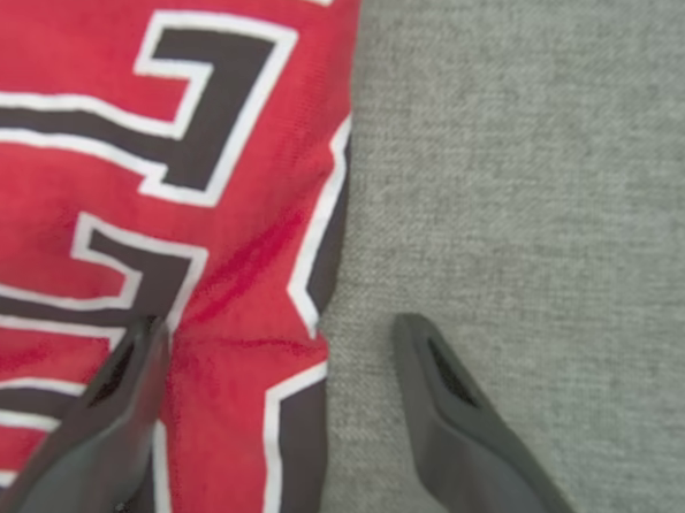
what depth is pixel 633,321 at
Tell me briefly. Somewhere near 3.9 inches.
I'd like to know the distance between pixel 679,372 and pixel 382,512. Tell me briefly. Estimated: 2.1 inches.
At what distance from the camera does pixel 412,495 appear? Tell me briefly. It's roughly 3.6 inches from the lens.
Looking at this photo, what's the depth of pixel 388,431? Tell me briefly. 3.7 inches, roughly.
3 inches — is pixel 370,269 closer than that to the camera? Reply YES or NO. NO
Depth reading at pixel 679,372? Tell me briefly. I'd say 3.9 inches.
